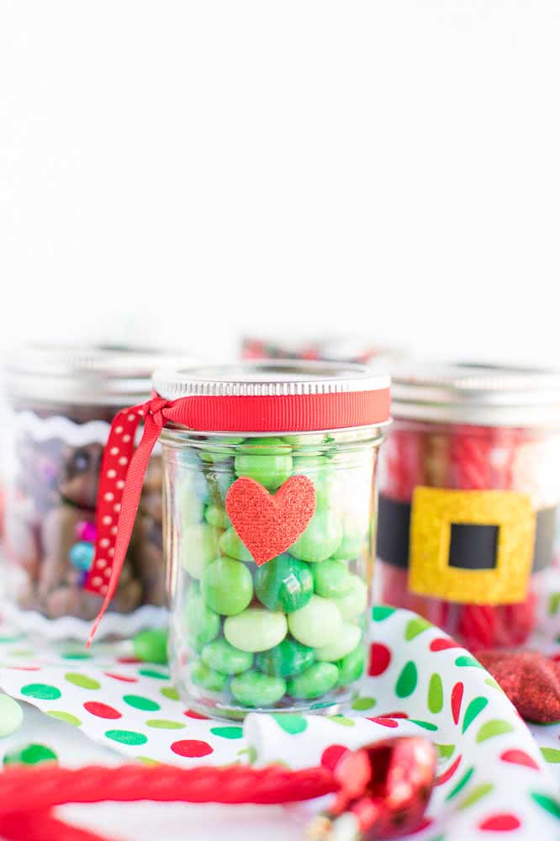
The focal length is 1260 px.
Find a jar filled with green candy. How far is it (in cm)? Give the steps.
Location: (269, 531)
Endpoints: (264, 710), (279, 362)
Span in pixels = sqrt((279 - 264)^2 + (710 - 362)^2) = 348 px
Physical span: about 10.5 cm
Depth = focal length * physical span / span in pixels = 1260 * 10.5 / 348 = 38.0 cm
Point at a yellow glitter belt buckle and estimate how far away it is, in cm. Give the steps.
Location: (461, 541)
Endpoints: (410, 537), (533, 552)
Span in pixels = sqrt((533 - 410)^2 + (552 - 537)^2) = 124 px
Physical span: about 4.3 cm
Depth = focal length * physical span / span in pixels = 1260 * 4.3 / 124 = 43.7 cm
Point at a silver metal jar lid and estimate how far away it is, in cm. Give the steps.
Location: (268, 379)
Endpoints: (152, 381), (389, 378)
Span in pixels = sqrt((389 - 152)^2 + (381 - 378)^2) = 237 px
Physical span: about 7.2 cm
Depth = focal length * physical span / span in pixels = 1260 * 7.2 / 237 = 38.3 cm
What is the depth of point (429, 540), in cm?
44.0
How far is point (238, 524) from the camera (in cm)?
37.5
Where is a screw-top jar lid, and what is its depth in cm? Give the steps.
Location: (279, 395)
Endpoints: (156, 392), (388, 399)
Span in pixels = sqrt((388 - 156)^2 + (399 - 392)^2) = 232 px
Physical span: about 6.9 cm
Depth = focal length * physical span / span in pixels = 1260 * 6.9 / 232 = 37.5 cm
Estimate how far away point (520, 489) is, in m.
0.440
